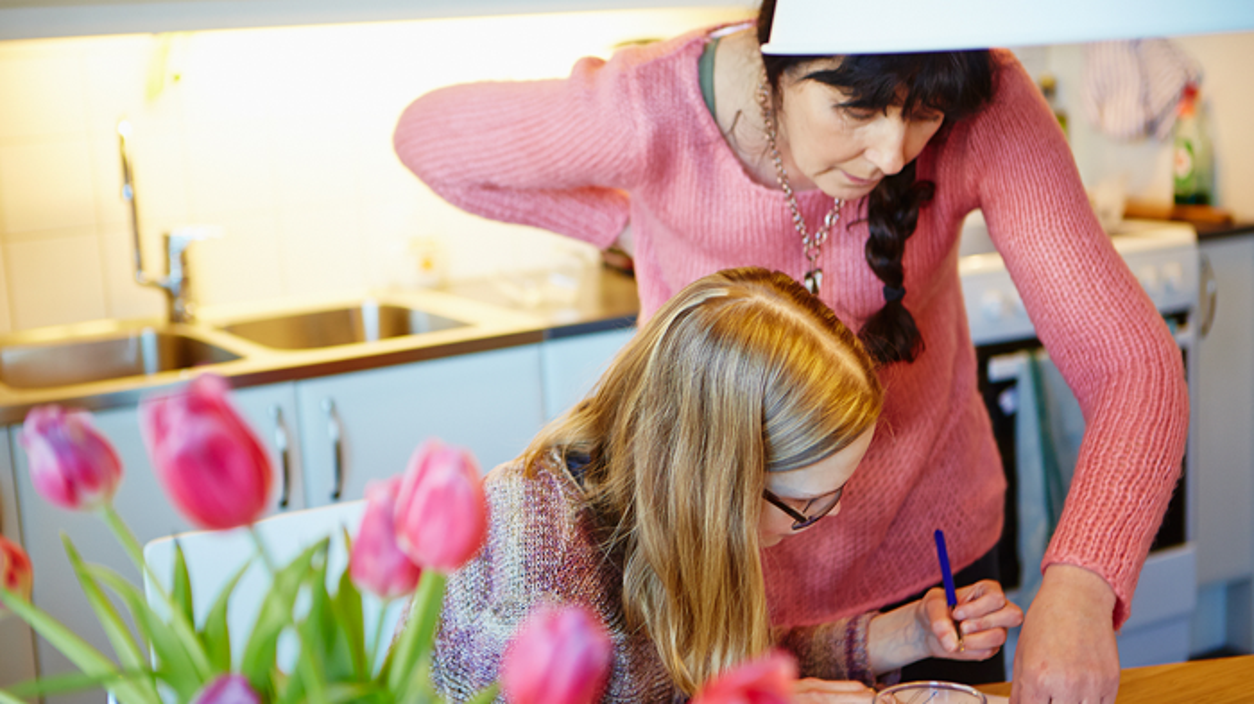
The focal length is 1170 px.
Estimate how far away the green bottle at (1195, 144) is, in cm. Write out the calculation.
Edge pixels: (1193, 84), (1193, 205)
Real size ~ 27.9 cm
Size in pixels = 205 - 84 = 121 px
Distance = focal length * real size / size in pixels = 1170 * 27.9 / 121 = 269.8 cm
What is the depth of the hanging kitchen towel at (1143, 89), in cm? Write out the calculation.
Edge pixels: (1084, 78), (1201, 78)
Real size ~ 27.4 cm
Size in pixels = 1201 - 1084 = 117 px
Distance = focal length * real size / size in pixels = 1170 * 27.4 / 117 = 274.0 cm
